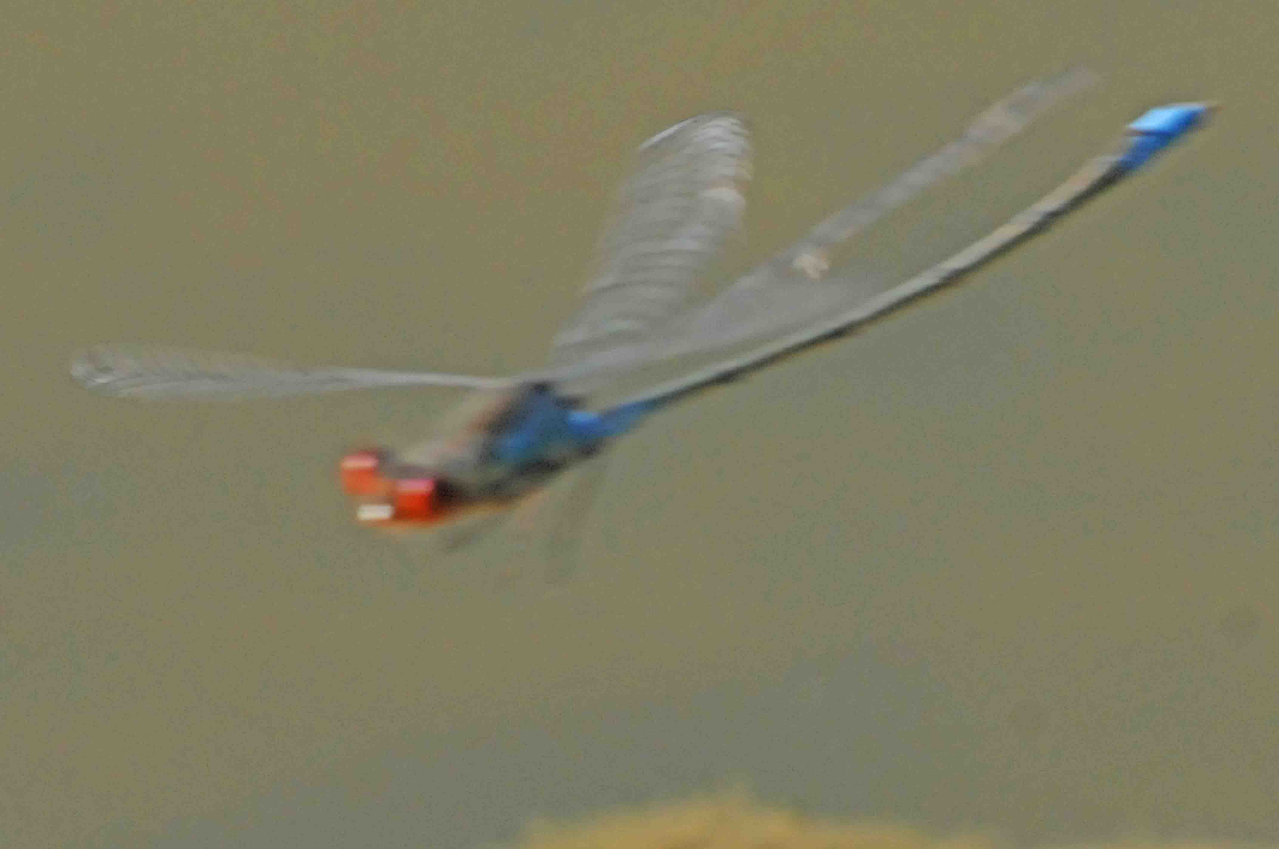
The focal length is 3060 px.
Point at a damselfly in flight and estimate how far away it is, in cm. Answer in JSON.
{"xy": [647, 310], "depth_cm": 10.7}
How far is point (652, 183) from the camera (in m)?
0.111
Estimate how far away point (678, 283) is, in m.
0.109
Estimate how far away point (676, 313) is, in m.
0.107
